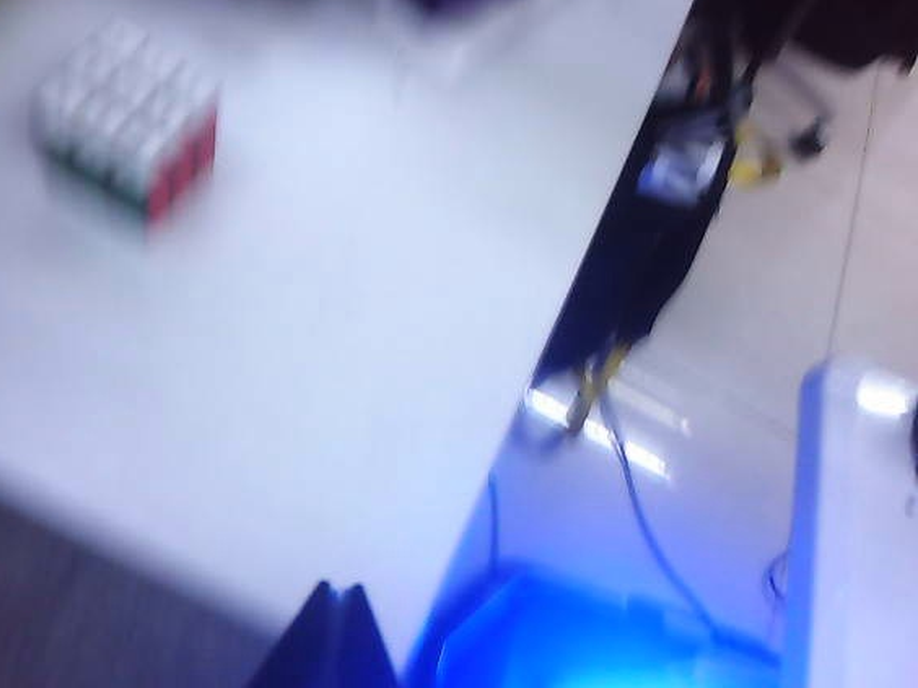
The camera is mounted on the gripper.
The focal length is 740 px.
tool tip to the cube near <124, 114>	0.287 meters
